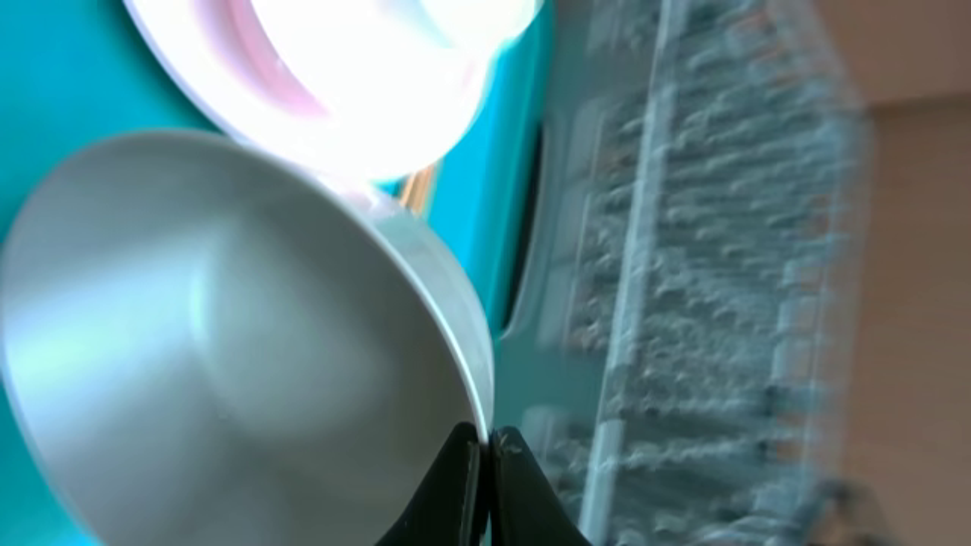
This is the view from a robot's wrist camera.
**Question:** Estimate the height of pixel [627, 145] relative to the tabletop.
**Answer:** It's 76 mm up.

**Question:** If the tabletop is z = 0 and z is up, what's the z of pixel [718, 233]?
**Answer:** It's 17 mm up.

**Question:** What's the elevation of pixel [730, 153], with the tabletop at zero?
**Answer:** Its height is 21 mm.

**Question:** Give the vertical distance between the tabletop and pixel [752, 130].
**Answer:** Its height is 28 mm.

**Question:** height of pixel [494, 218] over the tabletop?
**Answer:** It's 0 mm up.

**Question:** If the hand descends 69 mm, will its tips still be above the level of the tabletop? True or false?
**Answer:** True.

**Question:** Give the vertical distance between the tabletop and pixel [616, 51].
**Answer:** It's 60 mm up.

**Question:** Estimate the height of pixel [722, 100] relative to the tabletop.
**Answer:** It's 22 mm up.

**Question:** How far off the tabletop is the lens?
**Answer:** It's 237 mm up.

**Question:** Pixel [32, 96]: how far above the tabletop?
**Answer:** Its height is 0 mm.

